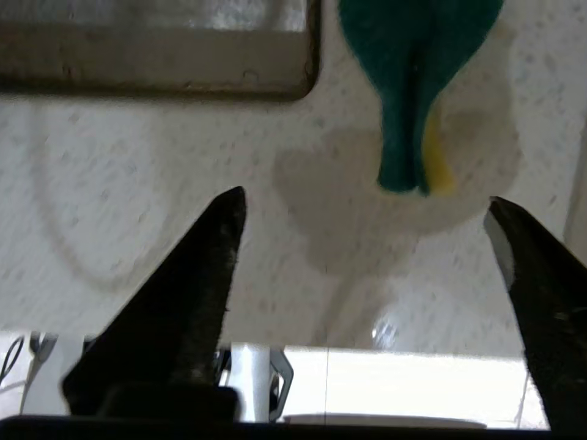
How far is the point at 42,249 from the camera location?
0.185 metres

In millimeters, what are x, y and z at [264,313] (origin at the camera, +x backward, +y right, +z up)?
(-181, -12, -42)

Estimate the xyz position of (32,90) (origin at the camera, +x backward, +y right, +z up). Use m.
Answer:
(-0.172, -0.105, 0.052)

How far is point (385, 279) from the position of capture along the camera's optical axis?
170 millimetres

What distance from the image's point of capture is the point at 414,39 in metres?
0.128

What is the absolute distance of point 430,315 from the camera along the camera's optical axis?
0.561 ft

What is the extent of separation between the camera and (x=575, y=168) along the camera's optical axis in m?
0.143

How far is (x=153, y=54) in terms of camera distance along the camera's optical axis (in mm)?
164

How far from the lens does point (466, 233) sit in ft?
0.524

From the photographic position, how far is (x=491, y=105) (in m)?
0.146

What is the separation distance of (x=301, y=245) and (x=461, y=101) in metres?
0.087

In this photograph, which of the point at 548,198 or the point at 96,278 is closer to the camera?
the point at 548,198

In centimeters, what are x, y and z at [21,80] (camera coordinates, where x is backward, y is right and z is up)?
(-17.3, -11.0, 5.7)

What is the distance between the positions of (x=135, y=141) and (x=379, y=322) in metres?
0.130

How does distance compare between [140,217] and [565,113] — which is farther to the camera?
[140,217]

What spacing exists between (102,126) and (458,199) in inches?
5.86

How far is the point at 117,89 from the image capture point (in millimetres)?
169

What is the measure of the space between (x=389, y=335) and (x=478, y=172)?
0.082 m

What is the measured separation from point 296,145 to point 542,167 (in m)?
0.098

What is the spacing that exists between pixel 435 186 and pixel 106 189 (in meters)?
0.137
